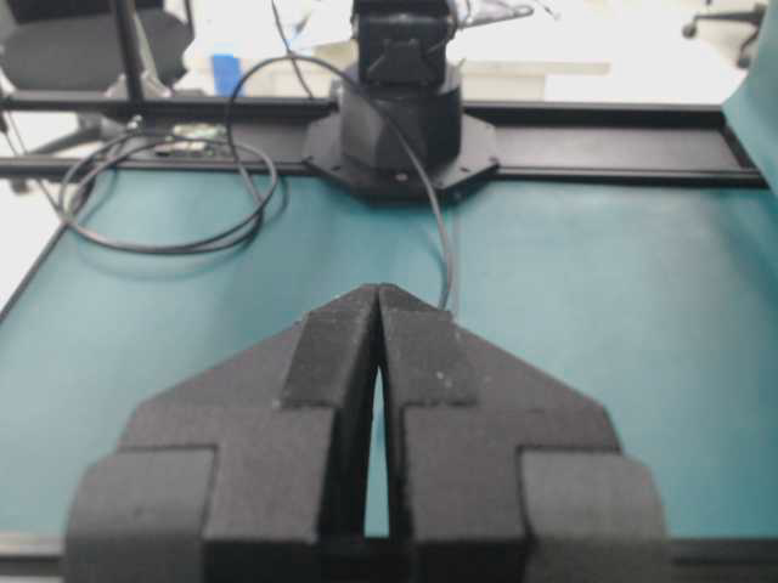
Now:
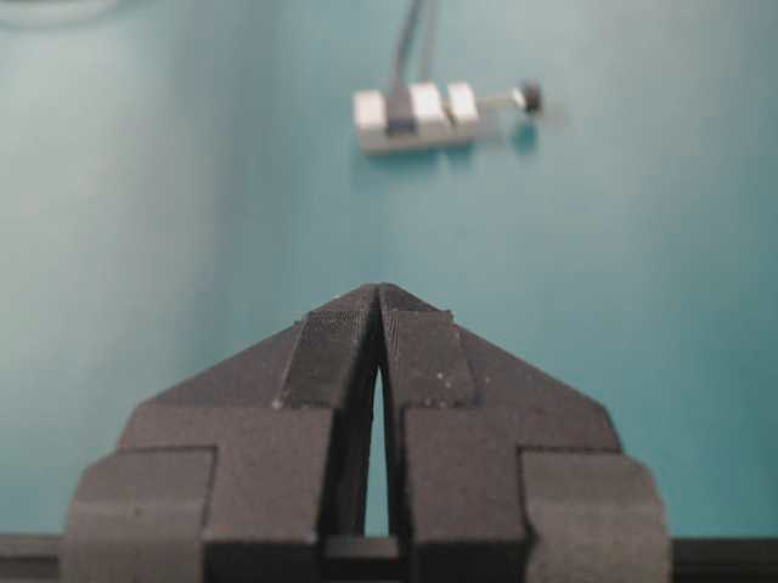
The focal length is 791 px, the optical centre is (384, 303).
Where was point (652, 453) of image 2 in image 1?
out of view
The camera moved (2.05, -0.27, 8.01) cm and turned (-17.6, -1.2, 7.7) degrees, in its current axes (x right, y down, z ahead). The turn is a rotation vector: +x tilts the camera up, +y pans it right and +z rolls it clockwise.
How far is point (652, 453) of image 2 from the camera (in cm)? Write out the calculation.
Same point in image 1: out of view, so can't triangulate
Estimated depth ≈ 33.5 cm
